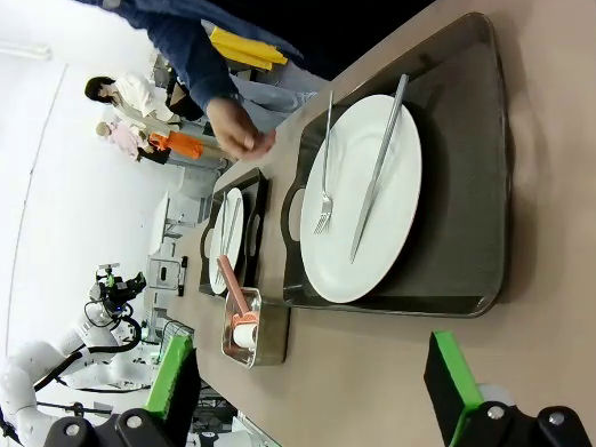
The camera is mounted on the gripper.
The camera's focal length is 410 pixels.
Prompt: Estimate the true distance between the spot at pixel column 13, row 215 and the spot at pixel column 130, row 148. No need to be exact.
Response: 1.62 m

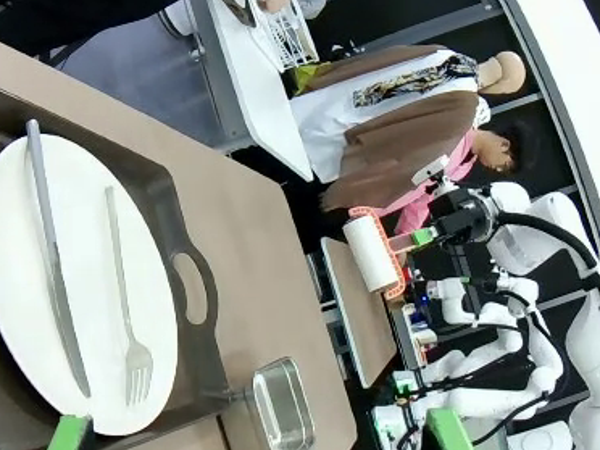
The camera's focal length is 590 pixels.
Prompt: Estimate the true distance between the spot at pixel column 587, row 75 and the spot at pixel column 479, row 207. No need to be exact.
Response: 4.07 m

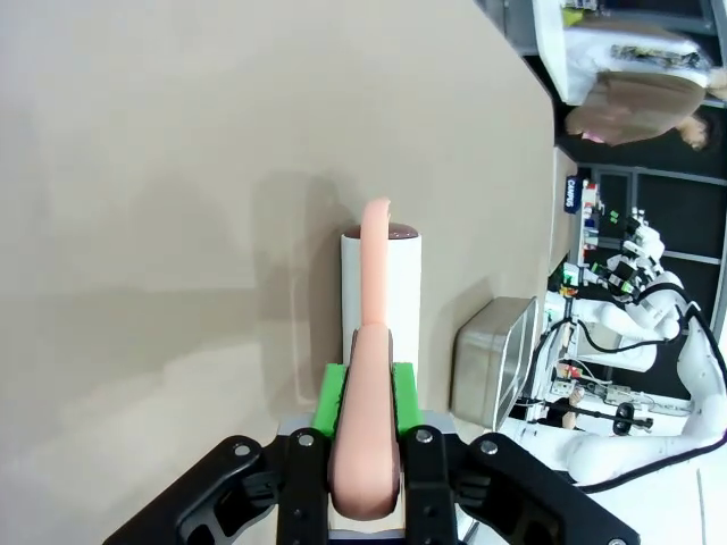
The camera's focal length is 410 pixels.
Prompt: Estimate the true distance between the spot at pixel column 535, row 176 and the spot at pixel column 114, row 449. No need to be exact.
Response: 0.75 m

